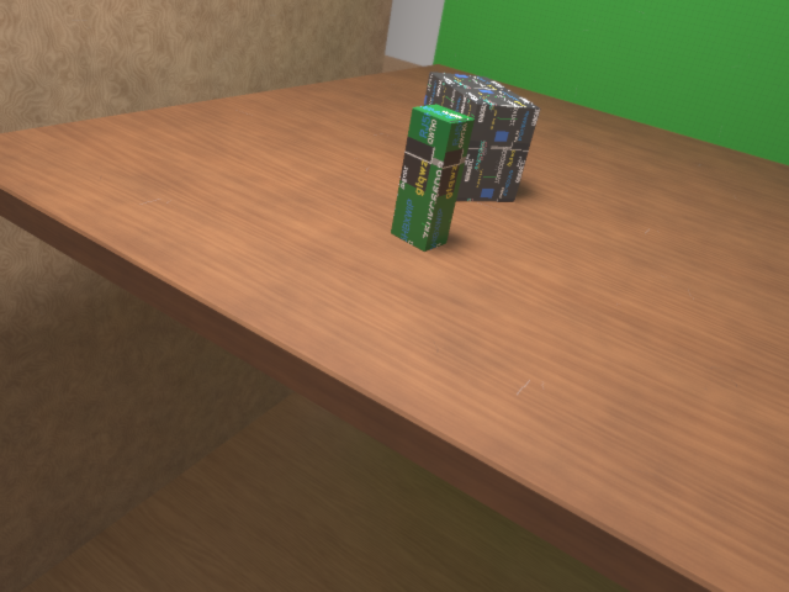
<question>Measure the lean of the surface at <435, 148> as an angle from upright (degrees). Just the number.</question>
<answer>0</answer>
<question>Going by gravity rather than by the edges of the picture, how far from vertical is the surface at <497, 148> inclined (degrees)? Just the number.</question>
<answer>0</answer>
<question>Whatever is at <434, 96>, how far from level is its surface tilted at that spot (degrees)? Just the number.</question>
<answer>90</answer>
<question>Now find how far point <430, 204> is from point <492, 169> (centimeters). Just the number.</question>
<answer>14.5</answer>
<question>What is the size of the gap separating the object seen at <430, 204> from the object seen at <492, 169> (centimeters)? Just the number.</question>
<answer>8.4</answer>
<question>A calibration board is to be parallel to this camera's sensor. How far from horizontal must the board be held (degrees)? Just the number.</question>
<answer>59</answer>
